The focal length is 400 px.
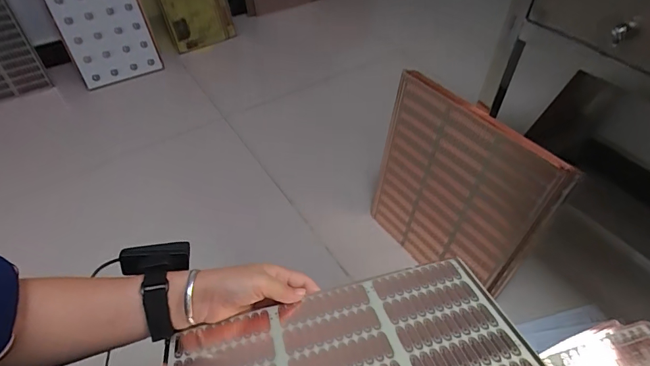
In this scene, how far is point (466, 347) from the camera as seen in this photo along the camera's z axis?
377 millimetres

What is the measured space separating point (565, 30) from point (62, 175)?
69.43 inches

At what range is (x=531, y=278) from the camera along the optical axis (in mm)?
1104

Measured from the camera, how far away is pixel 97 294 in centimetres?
39.2

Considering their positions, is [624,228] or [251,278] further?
[624,228]

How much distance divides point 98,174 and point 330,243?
113.5cm

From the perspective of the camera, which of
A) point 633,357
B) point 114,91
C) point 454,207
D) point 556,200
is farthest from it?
point 114,91

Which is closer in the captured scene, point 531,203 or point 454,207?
point 531,203

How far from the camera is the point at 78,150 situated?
1613 millimetres

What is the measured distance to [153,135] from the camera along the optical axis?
163.0cm

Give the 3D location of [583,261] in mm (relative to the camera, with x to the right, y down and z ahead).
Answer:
(677, 204, 1036)

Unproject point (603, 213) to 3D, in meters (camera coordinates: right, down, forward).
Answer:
(0.853, 0.094, 1.214)

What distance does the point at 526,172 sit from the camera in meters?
0.678

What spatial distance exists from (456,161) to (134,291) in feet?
1.967

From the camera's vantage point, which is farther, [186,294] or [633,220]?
[633,220]

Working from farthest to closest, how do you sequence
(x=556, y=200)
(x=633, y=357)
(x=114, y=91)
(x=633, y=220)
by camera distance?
(x=114, y=91)
(x=633, y=220)
(x=556, y=200)
(x=633, y=357)

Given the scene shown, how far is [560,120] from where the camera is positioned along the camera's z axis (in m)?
1.147

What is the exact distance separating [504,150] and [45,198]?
171.1 cm

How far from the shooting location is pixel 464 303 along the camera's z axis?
1.381 feet

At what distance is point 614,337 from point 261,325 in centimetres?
36.6

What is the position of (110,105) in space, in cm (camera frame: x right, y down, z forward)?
(-84.6, -30.5, 156.5)

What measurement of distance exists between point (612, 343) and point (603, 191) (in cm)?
98.0

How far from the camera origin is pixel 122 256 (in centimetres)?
43.0
